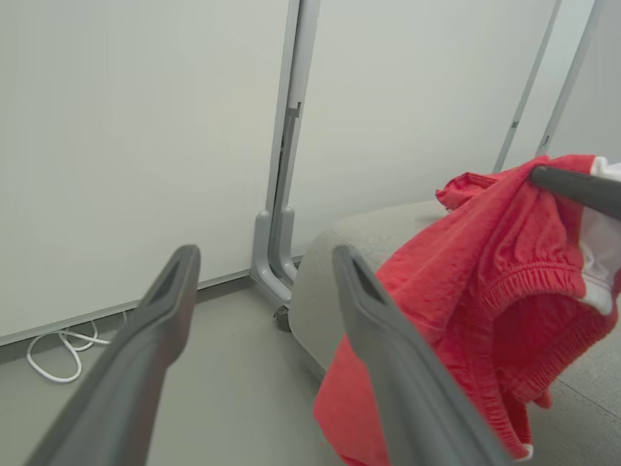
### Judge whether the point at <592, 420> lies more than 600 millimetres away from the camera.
No.

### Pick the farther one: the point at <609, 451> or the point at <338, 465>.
The point at <338, 465>.

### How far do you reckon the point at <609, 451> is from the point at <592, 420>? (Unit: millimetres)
27 millimetres.

